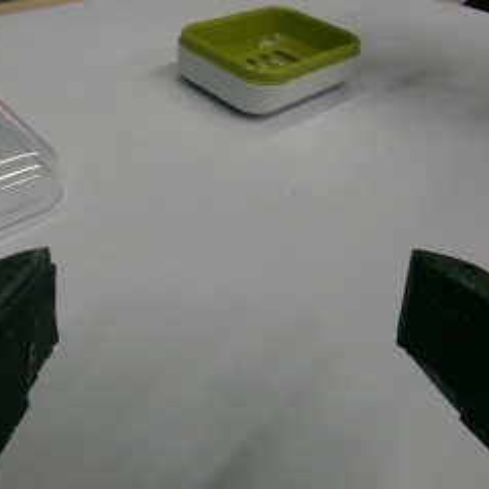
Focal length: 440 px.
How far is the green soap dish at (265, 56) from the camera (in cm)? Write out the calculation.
Actual size ~ 13.9 cm
Edge pixels: (187, 78), (358, 38)
Size in pixels = sqrt((358 - 187)**2 + (78 - 38)**2) = 176 px
Depth = focal length * actual size / size in pixels = 440 * 13.9 / 176 = 34.8 cm
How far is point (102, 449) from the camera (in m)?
0.15
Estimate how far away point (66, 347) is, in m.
0.18
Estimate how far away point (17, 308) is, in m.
0.08
